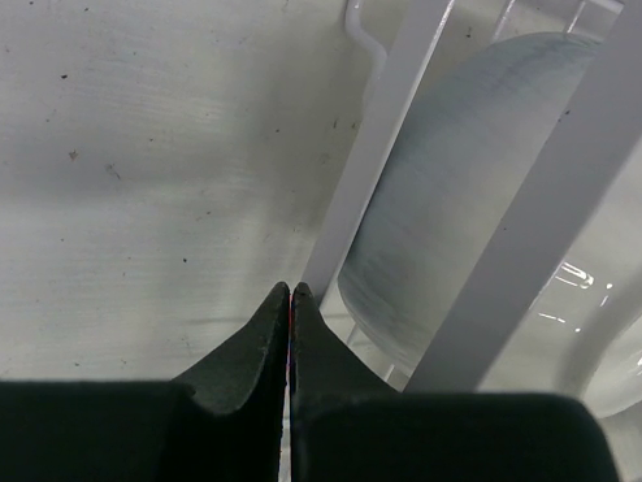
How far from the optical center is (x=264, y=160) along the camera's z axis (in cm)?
17.2

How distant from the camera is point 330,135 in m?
0.178

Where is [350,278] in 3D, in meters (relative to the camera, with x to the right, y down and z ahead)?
(0.009, 0.011, 0.151)

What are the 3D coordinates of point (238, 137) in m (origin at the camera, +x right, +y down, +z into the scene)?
(-0.027, -0.034, 0.163)

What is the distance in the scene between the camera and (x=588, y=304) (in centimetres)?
11.8

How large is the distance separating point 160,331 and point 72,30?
114mm

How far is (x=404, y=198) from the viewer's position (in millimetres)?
130

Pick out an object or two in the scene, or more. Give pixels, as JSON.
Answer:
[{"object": "wires", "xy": [537, 202]}]

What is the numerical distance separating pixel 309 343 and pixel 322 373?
14 mm

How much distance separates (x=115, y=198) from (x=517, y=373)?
0.413 ft

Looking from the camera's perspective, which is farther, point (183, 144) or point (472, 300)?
point (183, 144)

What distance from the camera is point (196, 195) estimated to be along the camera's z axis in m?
0.169

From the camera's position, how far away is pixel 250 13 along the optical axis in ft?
0.468

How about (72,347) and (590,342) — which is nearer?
(590,342)

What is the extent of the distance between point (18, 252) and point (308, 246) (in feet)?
0.331

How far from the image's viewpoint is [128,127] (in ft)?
0.481

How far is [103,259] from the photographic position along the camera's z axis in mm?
168
